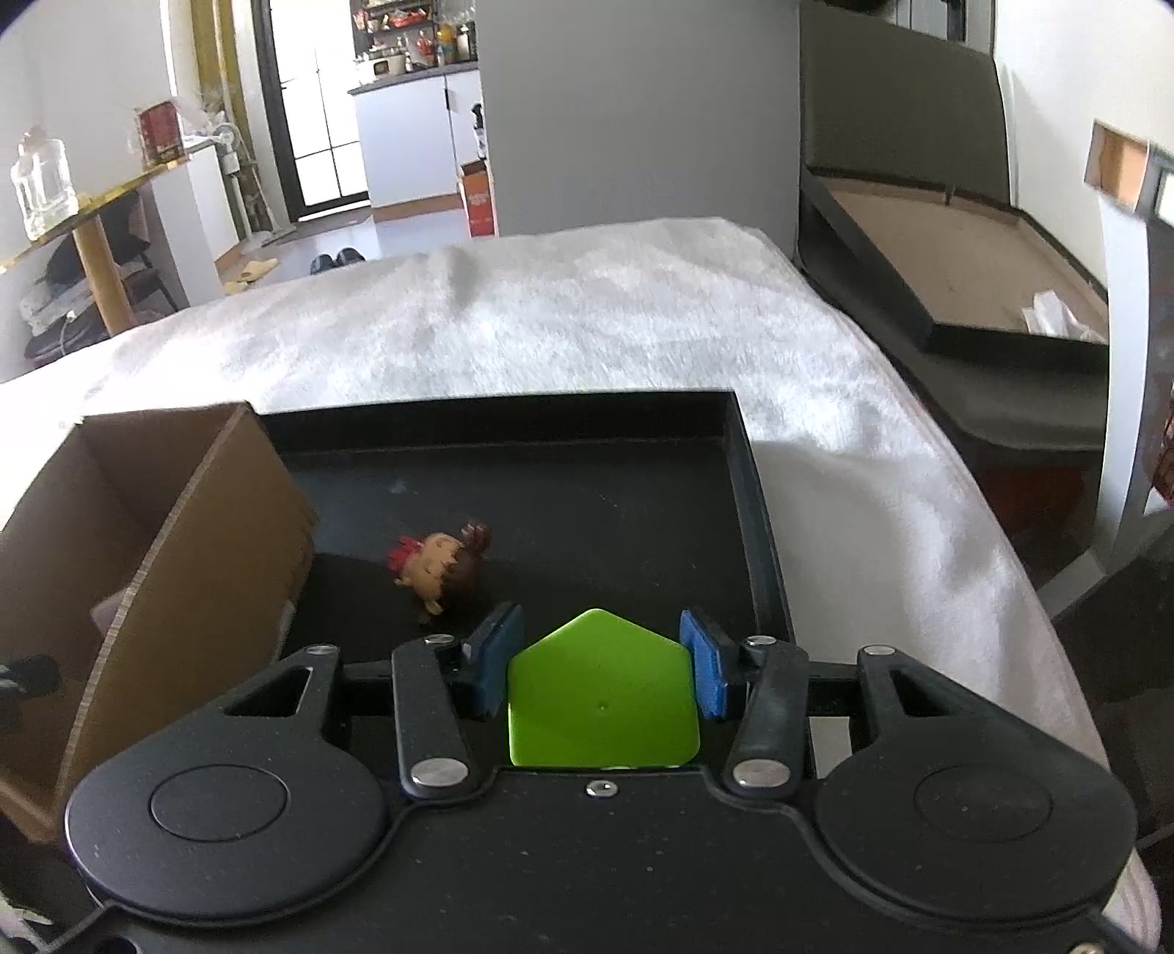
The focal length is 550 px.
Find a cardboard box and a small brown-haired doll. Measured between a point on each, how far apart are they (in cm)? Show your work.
Cardboard box: at (181, 511), depth ≈ 14.4 cm
Small brown-haired doll: at (442, 568), depth ≈ 20.6 cm
Gap across the image ≈ 8.1 cm
Depth gap = 20.6 - 14.4 = 6.2 cm
Straight-line distance = √(gap across the image² + depth gap²) = √(8.1² + 6.2²) = 10.2 cm
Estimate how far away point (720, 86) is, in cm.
111.0
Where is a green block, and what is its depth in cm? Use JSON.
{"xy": [601, 693], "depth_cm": 11.1}
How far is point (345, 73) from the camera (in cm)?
202.0
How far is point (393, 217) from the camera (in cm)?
224.6
